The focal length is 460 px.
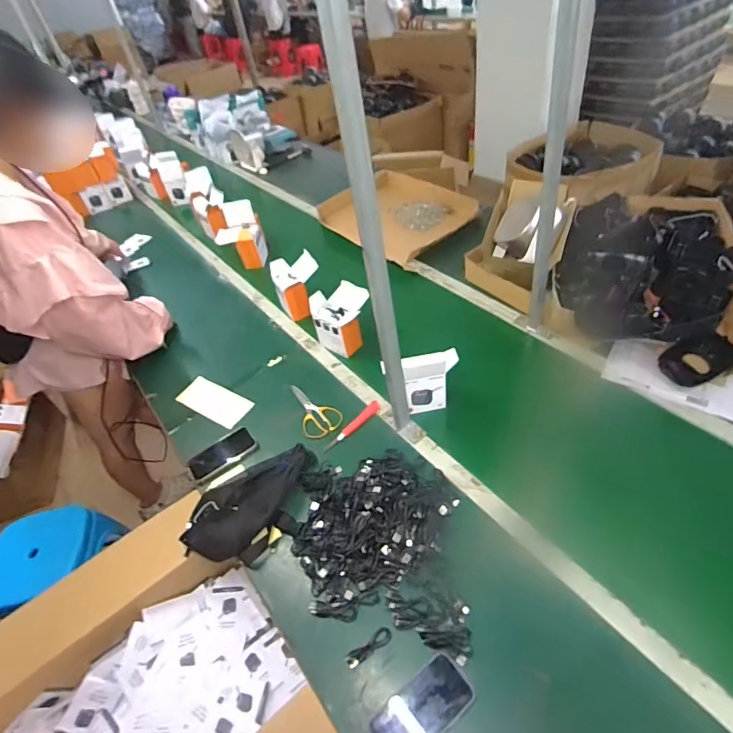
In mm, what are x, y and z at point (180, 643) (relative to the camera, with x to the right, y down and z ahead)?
(-359, 534, 897)

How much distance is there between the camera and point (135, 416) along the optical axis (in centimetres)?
146.4

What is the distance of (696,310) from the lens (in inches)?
37.37

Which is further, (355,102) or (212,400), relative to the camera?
(212,400)

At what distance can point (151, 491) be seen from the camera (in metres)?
1.839

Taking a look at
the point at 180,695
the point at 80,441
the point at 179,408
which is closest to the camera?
the point at 180,695

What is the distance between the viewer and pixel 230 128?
7.407ft

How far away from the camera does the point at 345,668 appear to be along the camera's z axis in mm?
706

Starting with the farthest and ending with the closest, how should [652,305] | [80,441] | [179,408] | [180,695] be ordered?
[80,441]
[179,408]
[652,305]
[180,695]

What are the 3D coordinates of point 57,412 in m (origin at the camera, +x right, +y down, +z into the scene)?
(-1.306, 0.195, 1.956)

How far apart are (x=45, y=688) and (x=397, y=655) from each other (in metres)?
0.676

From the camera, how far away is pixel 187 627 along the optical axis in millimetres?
918

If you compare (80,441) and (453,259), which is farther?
(80,441)

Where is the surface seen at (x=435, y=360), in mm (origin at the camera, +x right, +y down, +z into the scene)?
(142, -12, 940)

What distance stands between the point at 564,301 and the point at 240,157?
1883 mm

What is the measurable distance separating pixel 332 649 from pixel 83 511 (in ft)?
3.423

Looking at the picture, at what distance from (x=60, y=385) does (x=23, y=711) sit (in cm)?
77.6

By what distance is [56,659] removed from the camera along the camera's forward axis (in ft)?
2.870

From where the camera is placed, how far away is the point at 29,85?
1.063 m

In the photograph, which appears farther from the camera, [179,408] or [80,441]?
[80,441]

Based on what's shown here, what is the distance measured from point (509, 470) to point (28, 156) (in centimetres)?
148.1

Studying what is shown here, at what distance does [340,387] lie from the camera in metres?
1.131

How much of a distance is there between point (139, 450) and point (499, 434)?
45.29 inches
